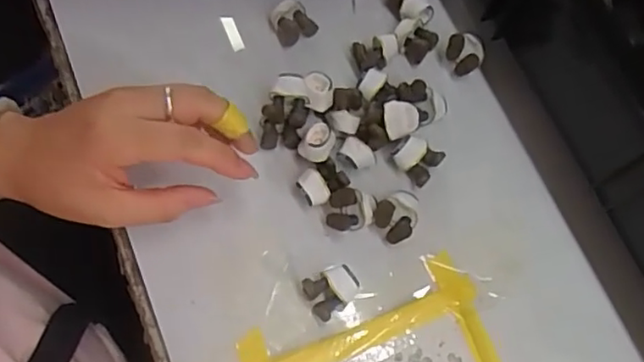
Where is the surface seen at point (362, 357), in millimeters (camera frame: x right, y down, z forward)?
(22, 97, 333)

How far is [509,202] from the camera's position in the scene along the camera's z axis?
0.370 m

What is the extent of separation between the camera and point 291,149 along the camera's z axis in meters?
0.375

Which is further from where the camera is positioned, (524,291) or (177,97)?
(524,291)

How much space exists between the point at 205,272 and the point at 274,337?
5.5cm

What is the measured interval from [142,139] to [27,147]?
0.067 meters

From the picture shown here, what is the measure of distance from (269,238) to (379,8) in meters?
0.172

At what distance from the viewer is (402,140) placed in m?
0.364

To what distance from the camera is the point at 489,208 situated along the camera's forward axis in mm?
368

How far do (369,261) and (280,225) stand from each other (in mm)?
56

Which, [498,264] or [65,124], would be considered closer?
[65,124]

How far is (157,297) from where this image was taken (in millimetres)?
343

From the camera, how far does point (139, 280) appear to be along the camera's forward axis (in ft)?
1.149

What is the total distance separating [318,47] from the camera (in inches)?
16.01

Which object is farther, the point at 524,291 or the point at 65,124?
the point at 524,291

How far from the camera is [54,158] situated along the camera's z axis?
0.305m

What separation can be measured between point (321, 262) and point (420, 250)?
0.060 m

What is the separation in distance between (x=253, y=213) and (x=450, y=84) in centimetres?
15.4

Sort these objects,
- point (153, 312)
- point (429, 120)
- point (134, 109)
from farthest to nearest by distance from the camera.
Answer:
point (429, 120) → point (153, 312) → point (134, 109)

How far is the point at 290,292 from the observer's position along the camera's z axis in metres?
0.346

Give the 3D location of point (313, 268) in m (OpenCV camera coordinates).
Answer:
(-0.005, 0.050, 0.349)

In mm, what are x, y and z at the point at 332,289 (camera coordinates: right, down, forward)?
(6, 60, 334)

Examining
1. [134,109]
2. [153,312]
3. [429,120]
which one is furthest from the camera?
[429,120]
